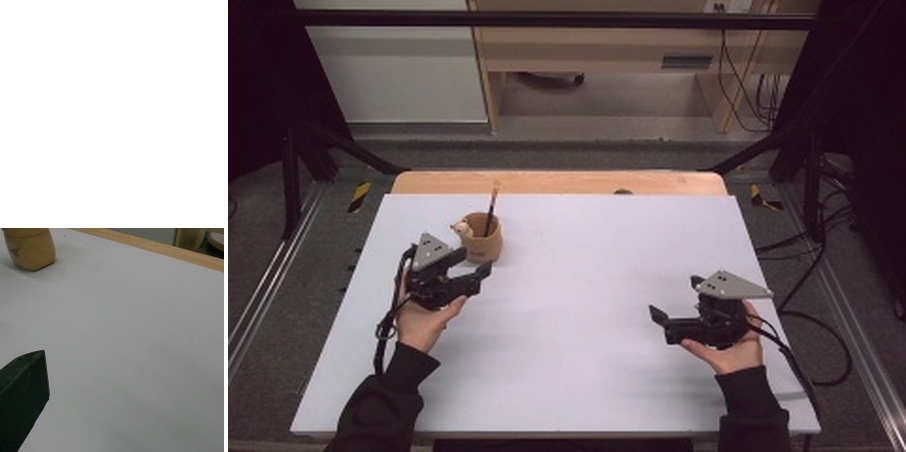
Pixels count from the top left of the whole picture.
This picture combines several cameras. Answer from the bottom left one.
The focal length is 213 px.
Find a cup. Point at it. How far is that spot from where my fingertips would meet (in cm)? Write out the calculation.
Where the fingertips would meet: at (141, 357), depth ≈ 11.2 cm
Cup: at (29, 247), depth ≈ 34.2 cm
Forward = object depth − fingertip depth = 34.2 − 11.2 = 23.0 cm
Right of the fingertips ≈ -16.3 cm
Down from the fingertips ≈ -16.4 cm
Distance = √(forward² + right² + down²) = √(23.0² + (-16.3)² + (-16.4)²) = 32.6 cm
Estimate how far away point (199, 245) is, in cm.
179.4
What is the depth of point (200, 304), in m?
0.304
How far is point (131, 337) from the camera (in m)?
0.259
